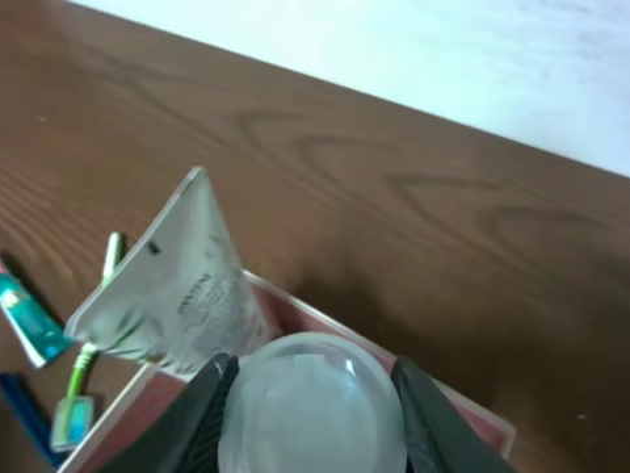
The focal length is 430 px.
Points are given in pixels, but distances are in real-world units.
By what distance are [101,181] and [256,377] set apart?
1.458 feet

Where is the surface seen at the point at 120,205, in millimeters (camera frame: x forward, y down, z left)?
(439, -32, 203)

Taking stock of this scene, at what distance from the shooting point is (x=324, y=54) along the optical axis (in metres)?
0.48

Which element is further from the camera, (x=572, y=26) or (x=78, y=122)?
(x=78, y=122)

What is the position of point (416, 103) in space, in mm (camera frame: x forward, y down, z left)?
(464, -145, -111)

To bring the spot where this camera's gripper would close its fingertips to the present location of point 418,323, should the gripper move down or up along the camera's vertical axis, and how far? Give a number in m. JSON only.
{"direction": "down", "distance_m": 0.036}

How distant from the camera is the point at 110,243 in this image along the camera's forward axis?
1.317 ft

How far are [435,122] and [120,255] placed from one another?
35.0cm

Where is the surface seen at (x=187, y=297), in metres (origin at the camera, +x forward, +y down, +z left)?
(0.182, 0.026, 0.055)

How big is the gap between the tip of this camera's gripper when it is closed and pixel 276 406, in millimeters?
15

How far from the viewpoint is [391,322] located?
346 millimetres

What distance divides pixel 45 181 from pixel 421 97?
42.4 cm

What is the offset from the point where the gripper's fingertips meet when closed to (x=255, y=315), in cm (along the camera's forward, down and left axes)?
(13.6, 0.9, 3.1)

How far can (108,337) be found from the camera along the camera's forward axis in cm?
15.2

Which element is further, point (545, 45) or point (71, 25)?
point (71, 25)

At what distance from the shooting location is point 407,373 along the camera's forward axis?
82 mm

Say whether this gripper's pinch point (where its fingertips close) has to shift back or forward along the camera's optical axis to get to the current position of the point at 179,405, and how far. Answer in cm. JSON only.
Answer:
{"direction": "back", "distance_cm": 2.7}

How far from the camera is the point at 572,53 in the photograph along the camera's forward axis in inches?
13.31

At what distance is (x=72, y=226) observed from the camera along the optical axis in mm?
430

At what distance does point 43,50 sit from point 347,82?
1.507 ft

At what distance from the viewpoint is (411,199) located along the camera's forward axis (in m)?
0.41

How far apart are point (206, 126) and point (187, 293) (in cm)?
35.1

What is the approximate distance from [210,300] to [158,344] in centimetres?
3.0

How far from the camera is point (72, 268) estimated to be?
15.84 inches

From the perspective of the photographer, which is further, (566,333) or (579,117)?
(579,117)

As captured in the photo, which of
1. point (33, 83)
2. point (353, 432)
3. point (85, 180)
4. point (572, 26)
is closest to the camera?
point (353, 432)

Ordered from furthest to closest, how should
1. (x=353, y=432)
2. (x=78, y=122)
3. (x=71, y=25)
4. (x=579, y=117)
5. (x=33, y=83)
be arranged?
(x=71, y=25) > (x=33, y=83) > (x=78, y=122) > (x=579, y=117) > (x=353, y=432)
